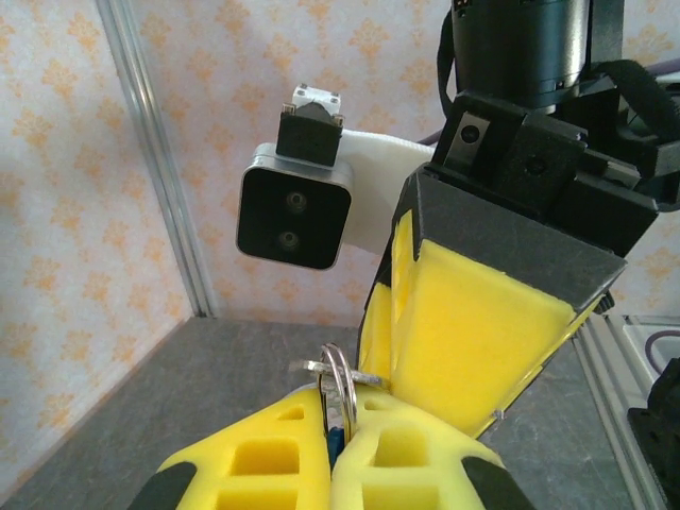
Find the distance between the spot at <153, 218> and the camera. -> Around 793 mm.
Find the distance between the spot at <658, 221> and the camera. -> Around 614 mm.
Find the distance between the spot at <197, 373> and the camera. -> Around 696 mm.
